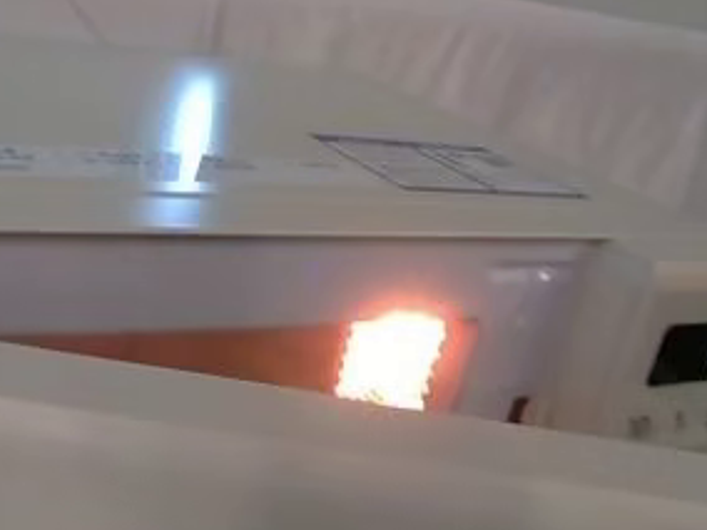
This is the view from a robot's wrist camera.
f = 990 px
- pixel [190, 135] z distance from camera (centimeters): 35.2
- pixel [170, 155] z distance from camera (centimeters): 31.8
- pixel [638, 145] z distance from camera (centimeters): 89.2
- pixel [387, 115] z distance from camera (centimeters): 47.1
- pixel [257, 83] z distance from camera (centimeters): 48.6
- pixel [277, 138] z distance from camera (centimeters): 37.5
